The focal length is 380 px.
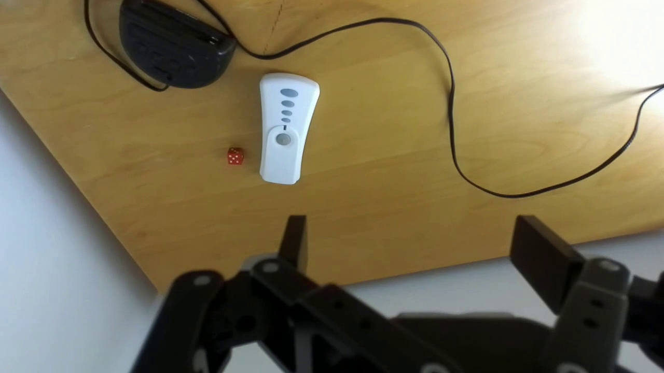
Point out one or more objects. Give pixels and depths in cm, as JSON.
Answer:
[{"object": "remote control", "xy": [287, 130], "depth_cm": 40.9}, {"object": "tabletop", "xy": [374, 124], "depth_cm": 44.3}]

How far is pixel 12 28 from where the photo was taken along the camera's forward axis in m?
0.370

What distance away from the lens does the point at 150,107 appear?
1.387 feet

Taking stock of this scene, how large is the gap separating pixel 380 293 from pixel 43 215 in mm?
484

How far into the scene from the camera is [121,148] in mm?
451

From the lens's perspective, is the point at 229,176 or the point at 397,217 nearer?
the point at 229,176

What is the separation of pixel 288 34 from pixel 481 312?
17.76 inches

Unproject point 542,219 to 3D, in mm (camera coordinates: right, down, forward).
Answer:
(291, 45, 534)

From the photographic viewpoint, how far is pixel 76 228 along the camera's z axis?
0.541 meters

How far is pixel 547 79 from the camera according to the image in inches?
16.31

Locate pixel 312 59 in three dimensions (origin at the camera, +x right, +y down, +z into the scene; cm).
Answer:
(-2.4, -13.4, 39.7)

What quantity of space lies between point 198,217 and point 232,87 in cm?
19.4

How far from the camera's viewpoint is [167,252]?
55.0cm

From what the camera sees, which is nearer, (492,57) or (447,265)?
(492,57)

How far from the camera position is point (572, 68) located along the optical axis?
0.407 metres

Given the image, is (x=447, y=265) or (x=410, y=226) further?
(x=447, y=265)

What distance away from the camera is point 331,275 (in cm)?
58.9

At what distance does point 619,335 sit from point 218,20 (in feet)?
1.285
